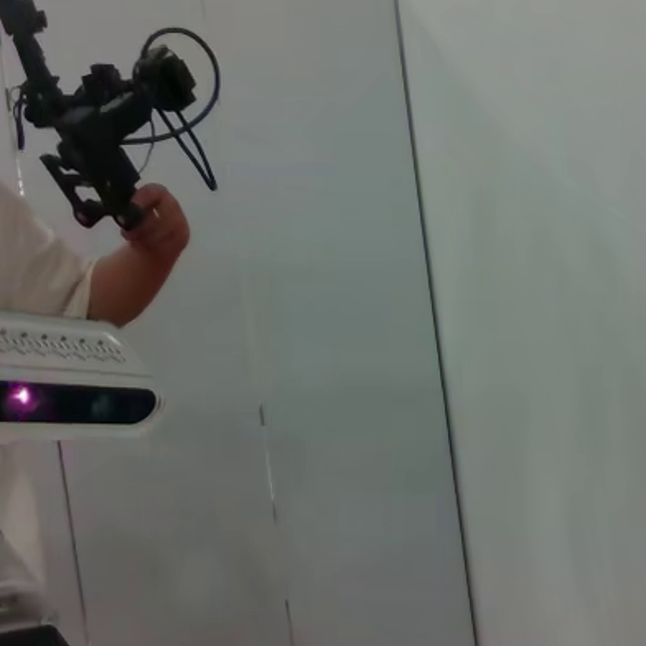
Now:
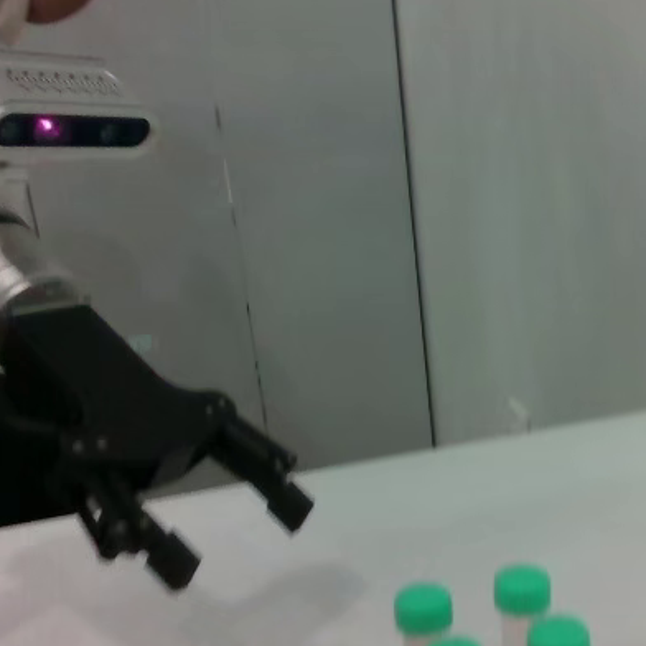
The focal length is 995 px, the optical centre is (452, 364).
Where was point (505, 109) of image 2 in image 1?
[561, 391]
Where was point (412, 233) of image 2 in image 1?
[461, 519]
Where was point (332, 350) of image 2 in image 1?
out of view
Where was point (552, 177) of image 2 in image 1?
[619, 458]
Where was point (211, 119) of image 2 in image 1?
[257, 409]
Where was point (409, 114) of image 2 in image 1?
[457, 398]
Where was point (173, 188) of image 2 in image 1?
[214, 480]
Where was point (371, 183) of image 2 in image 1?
[418, 469]
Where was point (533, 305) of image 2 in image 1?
[603, 598]
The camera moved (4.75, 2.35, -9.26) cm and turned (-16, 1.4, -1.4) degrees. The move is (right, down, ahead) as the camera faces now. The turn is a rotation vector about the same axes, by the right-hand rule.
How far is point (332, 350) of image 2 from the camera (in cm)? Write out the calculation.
In image 1: out of view, so can't triangulate
Estimated depth ≈ 188.0 cm
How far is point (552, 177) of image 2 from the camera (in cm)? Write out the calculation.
In image 1: (619, 458)
Lens distortion: small
With the camera's turn undone = (619, 458) rotated by (16, -1.4, 1.4) degrees = (597, 182)
Parallax in x = 597 − 552 = 45 px
Pixels from centre = 597 − 452 = 145 px
Depth = (focal length × move right − pixels from centre × move ahead) ÷ parallax = (995 × 4.75 − 145 × (-9.26)) ÷ 45 = (4726.25 − (-1342.7)) ÷ 45 = 6068.95 ÷ 45 = 134.9 cm
